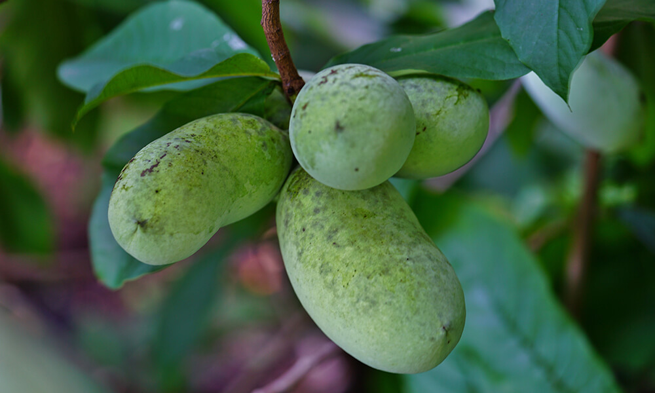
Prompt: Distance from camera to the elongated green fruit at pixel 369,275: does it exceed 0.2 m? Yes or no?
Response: Yes

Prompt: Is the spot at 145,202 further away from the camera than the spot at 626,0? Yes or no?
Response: No

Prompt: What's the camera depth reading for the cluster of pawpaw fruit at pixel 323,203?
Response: 0.319 m

